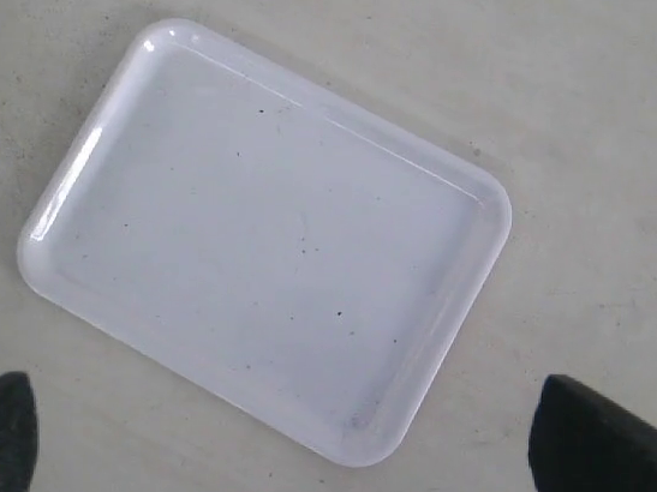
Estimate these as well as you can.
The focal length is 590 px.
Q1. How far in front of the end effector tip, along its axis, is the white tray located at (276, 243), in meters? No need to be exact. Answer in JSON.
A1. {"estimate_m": 0.25}

